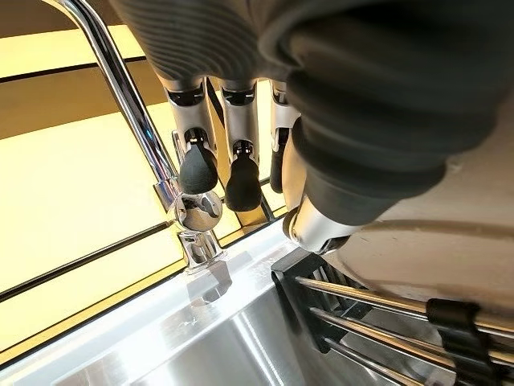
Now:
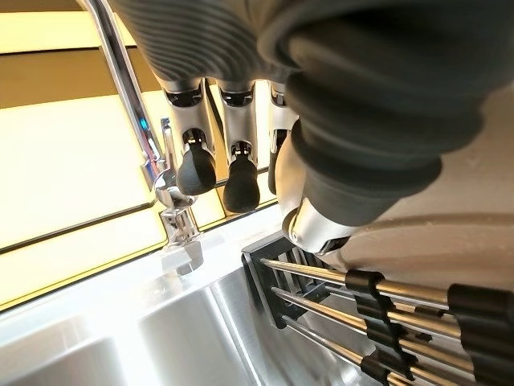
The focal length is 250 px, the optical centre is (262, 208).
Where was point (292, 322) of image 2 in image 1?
[335, 344]
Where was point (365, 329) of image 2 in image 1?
[456, 368]
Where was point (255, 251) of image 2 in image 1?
[288, 269]
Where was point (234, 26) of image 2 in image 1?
on the gripper
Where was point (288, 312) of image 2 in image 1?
[330, 334]
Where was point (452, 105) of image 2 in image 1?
on the gripper
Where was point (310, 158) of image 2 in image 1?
on the gripper
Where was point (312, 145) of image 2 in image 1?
on the gripper
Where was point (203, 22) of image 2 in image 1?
on the gripper
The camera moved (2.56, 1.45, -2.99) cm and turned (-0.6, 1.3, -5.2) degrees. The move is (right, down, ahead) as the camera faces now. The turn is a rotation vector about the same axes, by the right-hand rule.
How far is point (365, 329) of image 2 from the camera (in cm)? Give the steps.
In image 1: (456, 368)
Lens distortion: small
Corrected for the turn = (456, 368) rotated by (0.6, -1.3, 5.2) degrees = (431, 378)
Shift in x = 431 − 365 = 66 px
Pixels from centre = 431 − 262 = 169 px
Depth = (focal length × move right − pixels from centre × move ahead) / shift = (250 × 2.56 − 169 × (-2.99)) / 66 = (640 − (-505.31)) / 66 = 1145.31 / 66 = 17.4 cm
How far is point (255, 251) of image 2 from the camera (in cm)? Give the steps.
In image 1: (288, 269)
Lens distortion: small
Corrected for the turn = (288, 269) rotated by (0.6, -1.3, 5.2) degrees = (277, 268)
Shift in x = 277 − 255 = 22 px
Pixels from centre = 277 − 262 = 15 px
Depth = (focal length × move right − pixels from centre × move ahead) / shift = (250 × 2.56 − 15 × (-2.99)) / 22 = (640 − (-44.85)) / 22 = 684.85 / 22 = 31.1 cm
